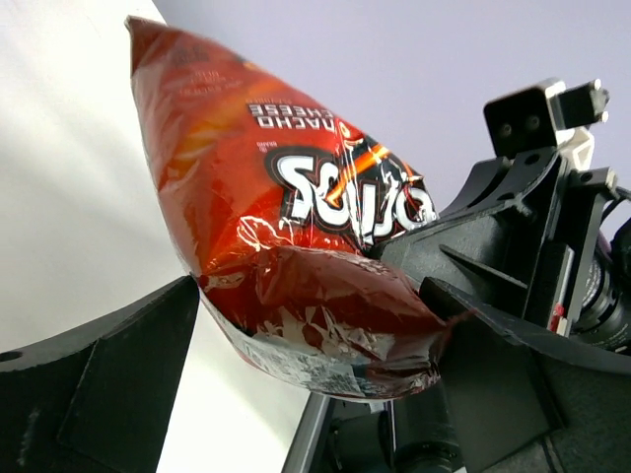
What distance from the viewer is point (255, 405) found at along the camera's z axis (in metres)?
0.345

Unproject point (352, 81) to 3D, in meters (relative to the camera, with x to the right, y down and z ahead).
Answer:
(0.053, -0.237, 0.572)

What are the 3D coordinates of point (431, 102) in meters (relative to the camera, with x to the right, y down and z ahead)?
(0.166, -0.200, 0.557)

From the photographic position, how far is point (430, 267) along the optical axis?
167 mm

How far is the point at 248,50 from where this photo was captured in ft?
1.944

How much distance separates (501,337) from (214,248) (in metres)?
0.083

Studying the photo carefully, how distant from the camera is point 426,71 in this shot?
1.783 feet

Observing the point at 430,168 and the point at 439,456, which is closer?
the point at 439,456

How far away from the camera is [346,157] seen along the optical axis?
147mm

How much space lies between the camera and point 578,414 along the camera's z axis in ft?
0.209

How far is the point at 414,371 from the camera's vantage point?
0.109 meters

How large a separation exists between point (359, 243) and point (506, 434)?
0.251ft

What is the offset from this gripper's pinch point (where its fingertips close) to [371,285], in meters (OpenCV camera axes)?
(0.016, -0.007, -0.049)

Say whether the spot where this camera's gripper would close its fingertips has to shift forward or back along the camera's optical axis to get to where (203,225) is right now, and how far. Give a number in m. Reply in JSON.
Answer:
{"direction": "back", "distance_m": 0.027}

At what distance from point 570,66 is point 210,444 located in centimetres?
60.3

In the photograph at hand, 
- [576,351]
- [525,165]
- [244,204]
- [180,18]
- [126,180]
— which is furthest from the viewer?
[180,18]

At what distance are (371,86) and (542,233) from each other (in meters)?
0.442

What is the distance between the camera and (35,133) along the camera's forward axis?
27.6 cm

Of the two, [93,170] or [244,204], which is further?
[93,170]

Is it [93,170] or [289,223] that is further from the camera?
[93,170]

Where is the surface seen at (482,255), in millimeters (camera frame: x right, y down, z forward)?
(81, 8, 186)

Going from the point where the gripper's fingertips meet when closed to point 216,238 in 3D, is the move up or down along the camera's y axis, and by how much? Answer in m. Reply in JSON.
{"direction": "up", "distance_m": 0.020}

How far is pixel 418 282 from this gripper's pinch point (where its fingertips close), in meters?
0.047

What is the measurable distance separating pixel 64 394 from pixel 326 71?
58.3 cm

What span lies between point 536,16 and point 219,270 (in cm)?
57.0

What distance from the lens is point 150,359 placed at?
0.348 feet

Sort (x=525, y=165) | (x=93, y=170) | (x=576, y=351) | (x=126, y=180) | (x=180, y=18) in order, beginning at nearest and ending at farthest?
(x=576, y=351) < (x=525, y=165) < (x=93, y=170) < (x=126, y=180) < (x=180, y=18)
